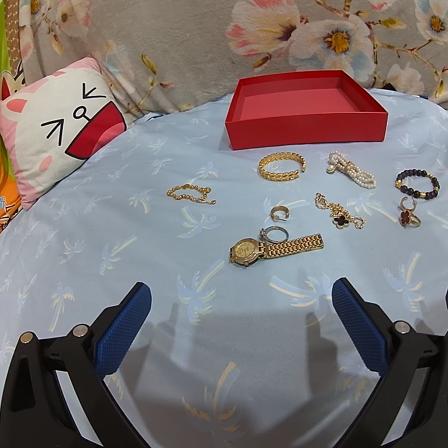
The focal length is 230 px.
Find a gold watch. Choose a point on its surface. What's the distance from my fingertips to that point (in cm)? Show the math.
Where the fingertips would meet: pixel (239, 274), depth ~ 13.1 cm
Gold watch: pixel (249, 250), depth ~ 17.1 cm
Ahead = object depth - fingertip depth = 17.1 - 13.1 = 4.0 cm
Right of the fingertips ~ 0.7 cm
Down from the fingertips ~ -0.8 cm
Total distance = sqrt(ahead**2 + right**2 + down**2) = sqrt(4.0**2 + 0.7**2 + (-0.8)**2) = 4.1 cm
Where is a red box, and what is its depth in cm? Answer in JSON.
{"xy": [301, 106], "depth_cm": 39.5}
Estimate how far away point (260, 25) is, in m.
0.376
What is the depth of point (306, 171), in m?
0.257
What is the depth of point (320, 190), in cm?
22.6
